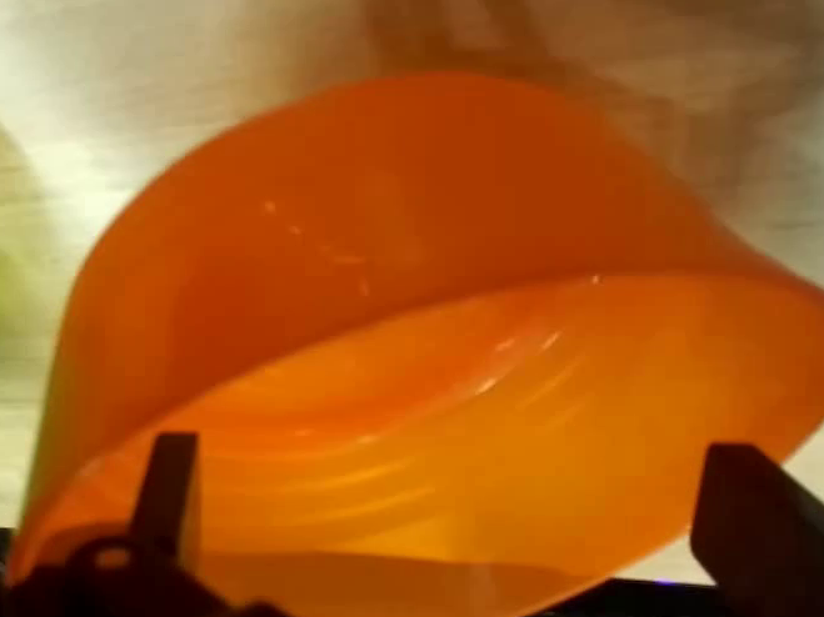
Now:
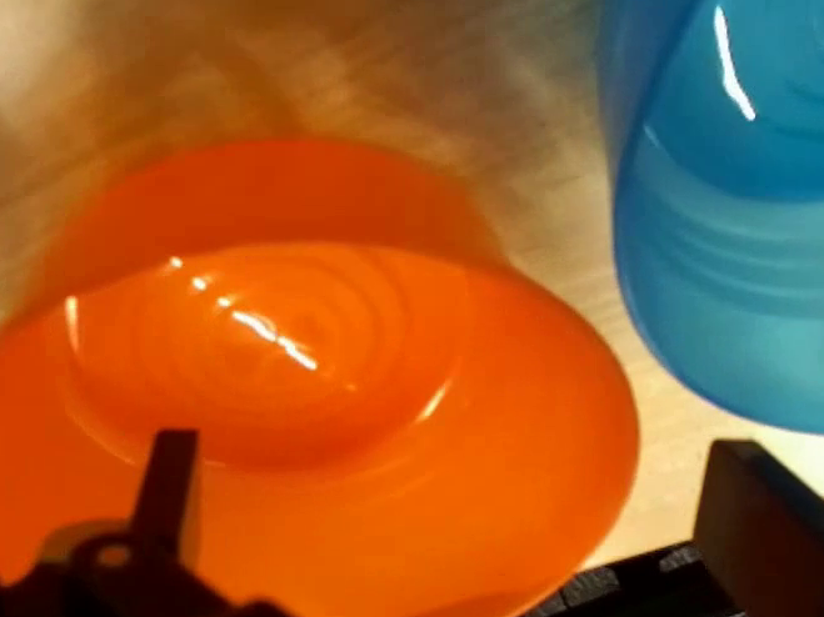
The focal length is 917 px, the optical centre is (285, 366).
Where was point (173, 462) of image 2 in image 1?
on the gripper
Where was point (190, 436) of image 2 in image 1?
on the gripper
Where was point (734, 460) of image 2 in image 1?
on the gripper
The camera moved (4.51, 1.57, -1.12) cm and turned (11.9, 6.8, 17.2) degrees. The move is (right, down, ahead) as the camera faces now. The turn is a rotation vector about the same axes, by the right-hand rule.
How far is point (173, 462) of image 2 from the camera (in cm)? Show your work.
Match in image 1: it moves with the camera, so can't triangulate
Depth ≈ 13.9 cm
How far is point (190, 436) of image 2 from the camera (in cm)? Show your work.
Match in image 1: it moves with the camera, so can't triangulate
Depth ≈ 14.8 cm
